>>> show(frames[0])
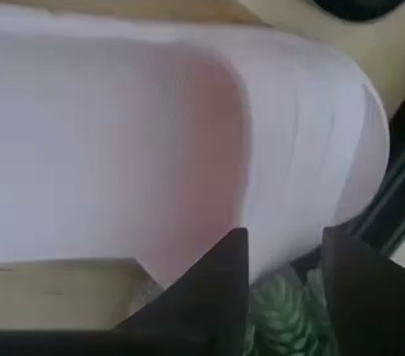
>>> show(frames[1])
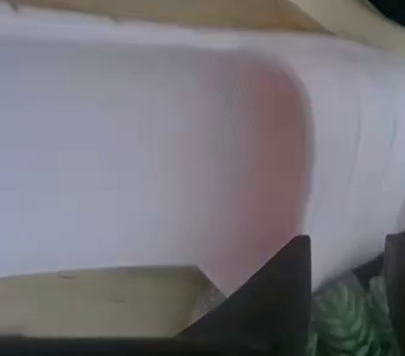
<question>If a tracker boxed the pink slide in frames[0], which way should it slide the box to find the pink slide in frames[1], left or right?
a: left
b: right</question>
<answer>b</answer>
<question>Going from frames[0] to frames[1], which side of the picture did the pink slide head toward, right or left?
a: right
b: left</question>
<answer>a</answer>
